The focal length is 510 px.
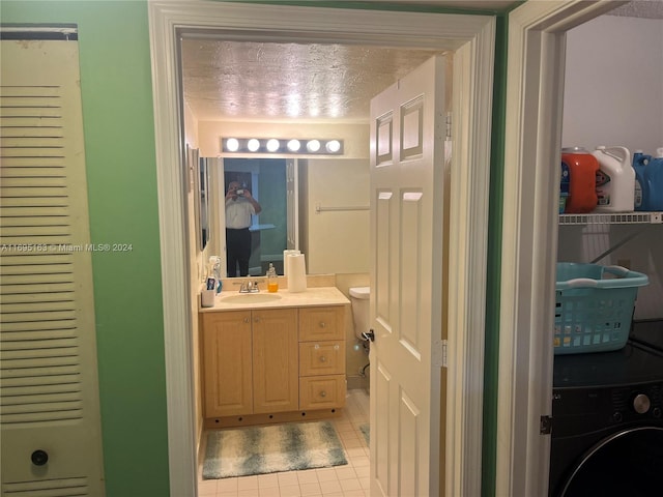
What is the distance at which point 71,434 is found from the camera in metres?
1.45

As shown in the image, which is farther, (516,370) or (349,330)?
(349,330)

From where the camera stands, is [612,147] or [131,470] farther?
[612,147]

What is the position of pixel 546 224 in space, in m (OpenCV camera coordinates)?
(0.61, -0.07, 1.44)

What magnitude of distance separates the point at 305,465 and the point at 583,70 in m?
2.56

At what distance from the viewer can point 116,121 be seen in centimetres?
136

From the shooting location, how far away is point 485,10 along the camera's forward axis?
1.47 metres

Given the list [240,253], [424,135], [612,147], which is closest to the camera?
[424,135]

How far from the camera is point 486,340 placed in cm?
159

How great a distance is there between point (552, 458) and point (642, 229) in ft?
3.97

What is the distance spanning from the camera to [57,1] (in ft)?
4.26

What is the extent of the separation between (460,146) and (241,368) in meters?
2.43

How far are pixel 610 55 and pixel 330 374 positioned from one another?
2.53 meters

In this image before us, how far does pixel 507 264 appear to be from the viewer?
4.93 ft

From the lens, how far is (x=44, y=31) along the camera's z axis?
1.30 metres

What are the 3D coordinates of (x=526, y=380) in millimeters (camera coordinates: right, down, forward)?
(578, 391, 1507)

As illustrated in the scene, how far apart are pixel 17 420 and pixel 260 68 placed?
155 centimetres

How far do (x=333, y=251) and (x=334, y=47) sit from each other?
231 centimetres

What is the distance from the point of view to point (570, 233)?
7.34 ft

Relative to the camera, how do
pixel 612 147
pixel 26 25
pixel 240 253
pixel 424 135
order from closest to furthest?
1. pixel 26 25
2. pixel 424 135
3. pixel 612 147
4. pixel 240 253

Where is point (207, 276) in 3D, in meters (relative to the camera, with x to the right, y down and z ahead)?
(-0.88, 0.20, 3.64)

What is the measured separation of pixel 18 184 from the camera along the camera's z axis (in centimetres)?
136

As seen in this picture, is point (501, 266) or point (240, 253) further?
point (240, 253)
